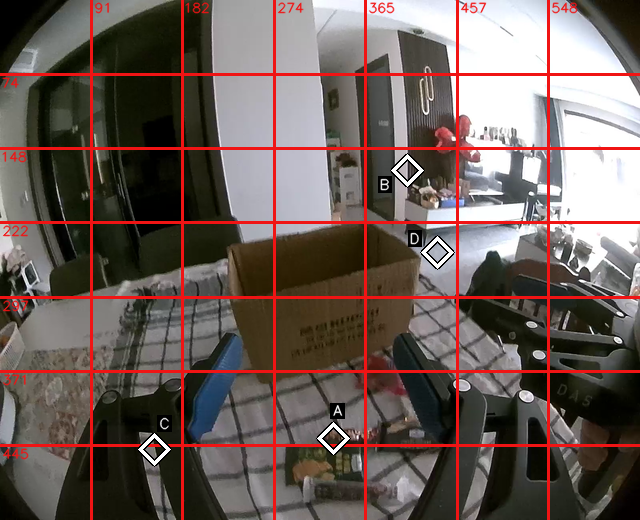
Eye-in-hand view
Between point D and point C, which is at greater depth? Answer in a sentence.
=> Between point D and point C, the greater distance from the camera belongs to point D.
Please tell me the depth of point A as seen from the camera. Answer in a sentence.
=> The distance from the camera to point A is 23.1 cm.
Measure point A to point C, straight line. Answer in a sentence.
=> Measured in 3D, the distance from point A to point C is 24.0 cm.
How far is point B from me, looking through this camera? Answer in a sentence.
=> The depth of point B is 228.8 cm.
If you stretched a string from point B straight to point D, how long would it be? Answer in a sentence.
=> The distance of point B from point D is about 90.6 cm.
